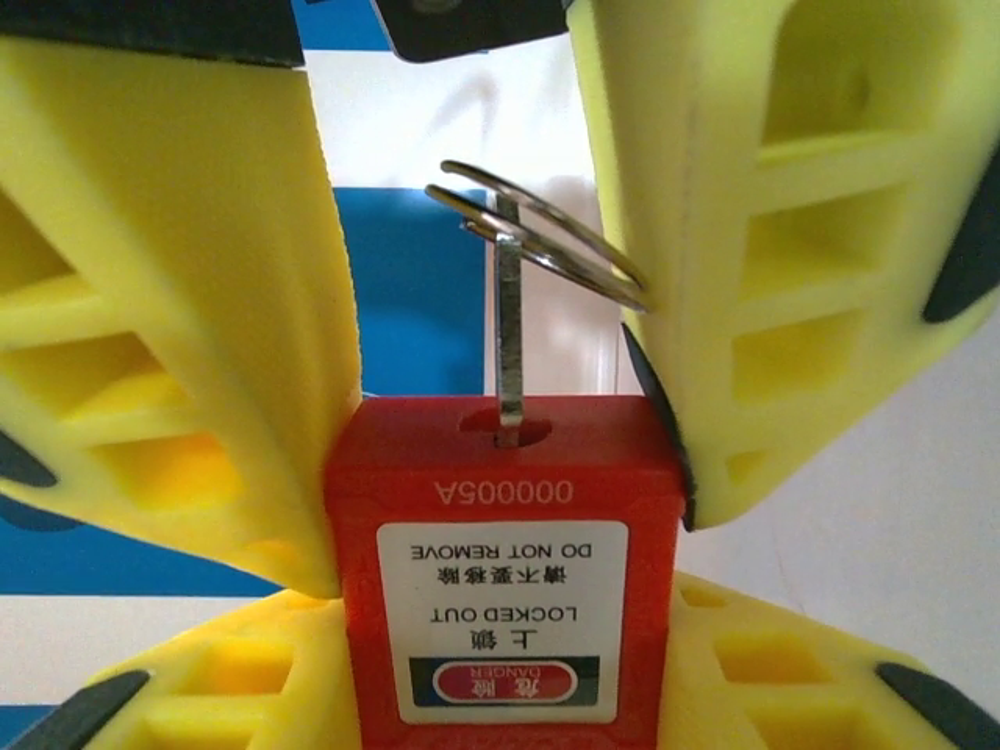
Could the fingertips reach the red padlock at (507, 547) only by traveling more than 20 mm in a straight line?
Yes.
Would the key at (507, 335) come within reach after the fingertips travel 24 mm straight toward it?
No.
